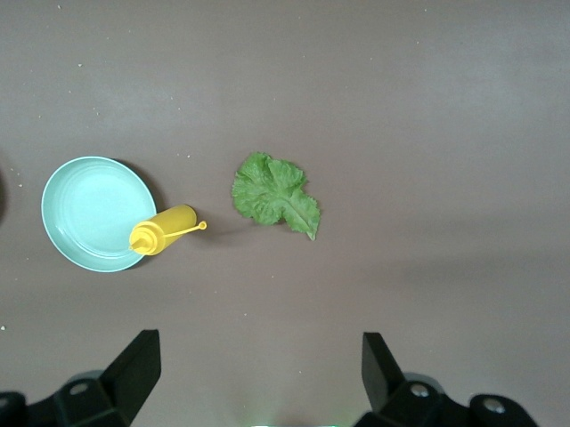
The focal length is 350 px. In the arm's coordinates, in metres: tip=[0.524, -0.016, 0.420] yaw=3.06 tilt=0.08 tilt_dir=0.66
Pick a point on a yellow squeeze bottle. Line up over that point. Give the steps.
Yellow squeeze bottle: at (162, 229)
Going straight down, the gripper lands at: (293, 209)
Gap right in the image ≈ -0.169 m
Gap up in the image ≈ -0.009 m
Image right, in the arm's axes = (cos(yaw), sin(yaw)) = (cos(3.06), sin(3.06)) = (-0.997, 0.082)
Image up, in the arm's axes = (-sin(yaw), cos(yaw)) = (-0.082, -0.997)
Move = gap right · image right + gap up · image up = -0.169 · (-0.997, 0.082) + (-0.009) · (-0.082, -0.997) = (0.169, -0.005) m
Goal = tip + move = (0.524, -0.016) + (0.169, -0.005) = (0.693, -0.021) m
Distance to move = √(0.169² + (-0.005)²) = 0.169 m
Lined up already (within 0.02 m)? 0.169 ≥ 0.02, so no
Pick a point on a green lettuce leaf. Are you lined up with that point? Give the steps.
Green lettuce leaf: at (272, 195)
Going straight down, the gripper lands at: (293, 209)
Gap right in the image ≈ -0.035 m
Gap up in the image ≈ 0.023 m
Image right, in the arm's axes = (cos(yaw), sin(yaw)) = (cos(3.06), sin(3.06)) = (-0.997, 0.082)
Image up, in the arm's axes = (-sin(yaw), cos(yaw)) = (-0.082, -0.997)
Move = gap right · image right + gap up · image up = -0.035 · (-0.997, 0.082) + 0.023 · (-0.082, -0.997) = (0.033, -0.026) m
Goal = tip + move = (0.524, -0.016) + (0.033, -0.026) = (0.557, -0.042) m
Distance to move = √(0.033² + (-0.026)²) = 0.042 m
Lined up (within 0.02 m)? 0.042 ≥ 0.02, so no
